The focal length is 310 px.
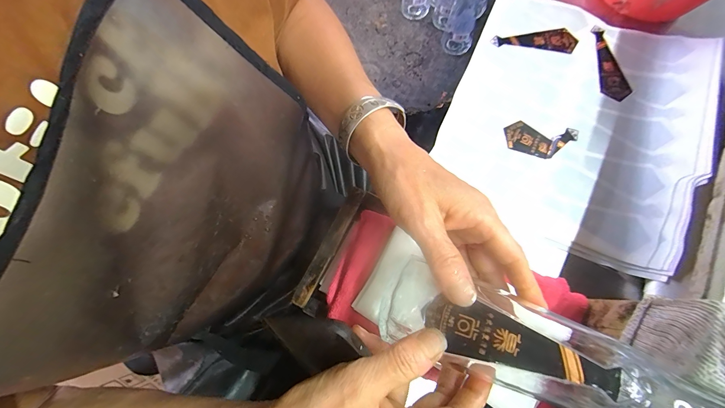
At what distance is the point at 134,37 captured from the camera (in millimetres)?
135

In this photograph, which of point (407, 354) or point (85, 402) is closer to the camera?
point (407, 354)

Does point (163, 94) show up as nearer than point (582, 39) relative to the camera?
Yes

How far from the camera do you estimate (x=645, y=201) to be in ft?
1.078

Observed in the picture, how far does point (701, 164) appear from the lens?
321mm

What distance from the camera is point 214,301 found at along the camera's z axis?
0.263 meters

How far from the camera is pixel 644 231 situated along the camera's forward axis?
319 mm

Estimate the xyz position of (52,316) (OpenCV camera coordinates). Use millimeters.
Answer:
(-134, 49, 133)

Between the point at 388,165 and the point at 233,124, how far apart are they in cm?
9.8

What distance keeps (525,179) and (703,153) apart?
183mm

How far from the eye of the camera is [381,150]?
0.676 feet

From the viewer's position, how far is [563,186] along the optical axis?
33.7 cm

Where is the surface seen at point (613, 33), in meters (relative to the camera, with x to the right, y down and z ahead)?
(0.329, -0.224, 0.402)

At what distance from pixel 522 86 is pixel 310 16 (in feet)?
0.844

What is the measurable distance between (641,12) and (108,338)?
631 millimetres

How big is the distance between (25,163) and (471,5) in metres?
0.767

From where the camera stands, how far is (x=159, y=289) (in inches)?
7.32

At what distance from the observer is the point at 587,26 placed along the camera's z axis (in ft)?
1.301

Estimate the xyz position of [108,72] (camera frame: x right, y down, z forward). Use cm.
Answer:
(-11.0, -5.7, 13.2)

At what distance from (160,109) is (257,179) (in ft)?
0.231

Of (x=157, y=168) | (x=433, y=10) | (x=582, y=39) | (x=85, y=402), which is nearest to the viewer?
(x=157, y=168)

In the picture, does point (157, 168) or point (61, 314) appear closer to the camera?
point (61, 314)

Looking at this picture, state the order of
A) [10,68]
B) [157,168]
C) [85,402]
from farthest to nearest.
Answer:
[85,402] > [157,168] > [10,68]
